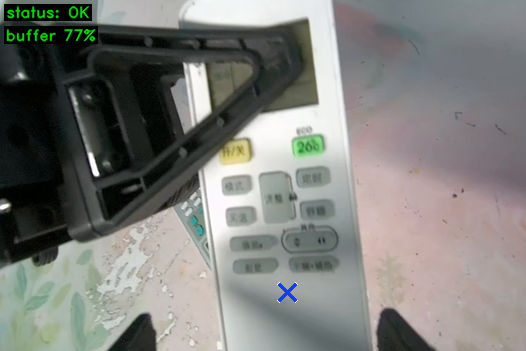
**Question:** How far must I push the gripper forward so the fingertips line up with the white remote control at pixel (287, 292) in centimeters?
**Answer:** 1.2 centimetres

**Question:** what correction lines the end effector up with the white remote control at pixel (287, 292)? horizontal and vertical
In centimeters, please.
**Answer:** 0.9 centimetres to the right; 0.0 centimetres up

